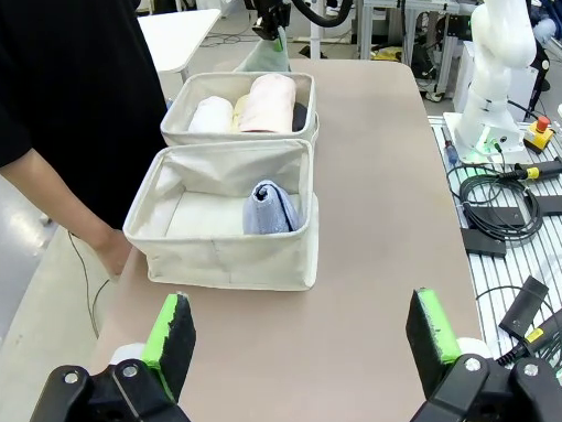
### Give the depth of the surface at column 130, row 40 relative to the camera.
27.0 in

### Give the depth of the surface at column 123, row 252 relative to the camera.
32.7 in

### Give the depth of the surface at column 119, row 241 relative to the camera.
32.0 in

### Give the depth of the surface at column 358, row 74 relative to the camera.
42.5 in

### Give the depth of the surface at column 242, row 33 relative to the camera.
145.9 in

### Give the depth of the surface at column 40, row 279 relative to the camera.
67.7 in

